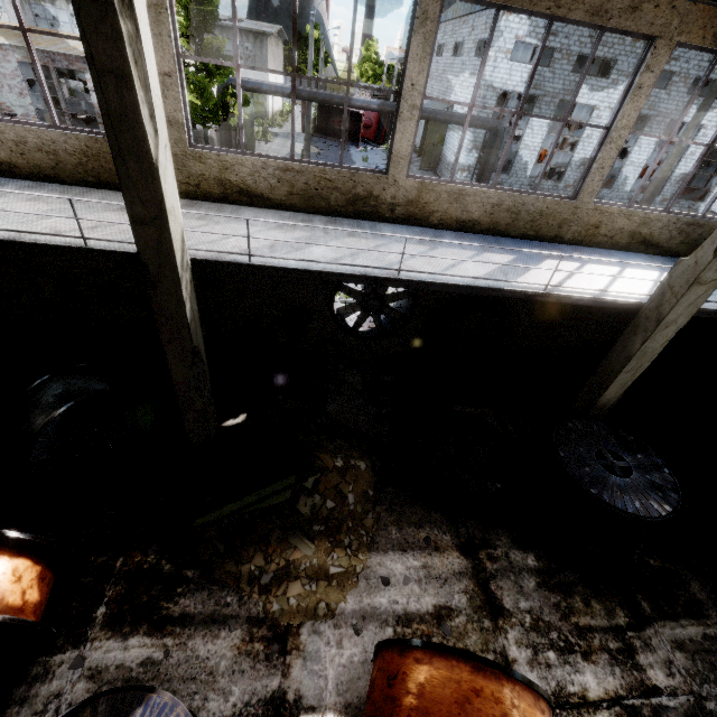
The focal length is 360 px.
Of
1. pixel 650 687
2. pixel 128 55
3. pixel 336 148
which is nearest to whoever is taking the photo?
pixel 128 55

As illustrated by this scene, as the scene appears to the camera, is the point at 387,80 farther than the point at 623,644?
Yes

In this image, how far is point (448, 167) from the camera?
3069 centimetres

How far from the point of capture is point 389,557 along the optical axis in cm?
635

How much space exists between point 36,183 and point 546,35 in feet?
30.8

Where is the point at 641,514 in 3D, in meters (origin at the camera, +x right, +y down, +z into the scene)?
(4.46, 2.46, 5.65)

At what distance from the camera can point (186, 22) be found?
16.9m

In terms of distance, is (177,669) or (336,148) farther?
(336,148)

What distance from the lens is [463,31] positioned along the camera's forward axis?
29.4 meters

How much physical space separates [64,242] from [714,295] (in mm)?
11416

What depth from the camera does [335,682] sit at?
498cm

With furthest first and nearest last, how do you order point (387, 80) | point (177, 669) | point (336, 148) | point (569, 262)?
point (387, 80), point (336, 148), point (569, 262), point (177, 669)

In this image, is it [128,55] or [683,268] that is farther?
[683,268]

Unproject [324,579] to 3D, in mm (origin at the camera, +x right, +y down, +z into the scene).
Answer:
(-564, 3655, 5922)

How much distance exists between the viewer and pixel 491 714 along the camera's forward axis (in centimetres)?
341

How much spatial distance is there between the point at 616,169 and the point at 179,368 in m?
53.4

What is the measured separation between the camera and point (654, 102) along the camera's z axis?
25.8 meters

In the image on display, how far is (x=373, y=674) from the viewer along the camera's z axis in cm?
420

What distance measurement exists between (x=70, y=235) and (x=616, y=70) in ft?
112

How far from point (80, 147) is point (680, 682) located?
13.3 m

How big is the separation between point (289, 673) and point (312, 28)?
30.3m

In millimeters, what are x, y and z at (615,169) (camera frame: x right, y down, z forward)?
(29853, -21918, 41625)

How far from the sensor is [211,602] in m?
5.49
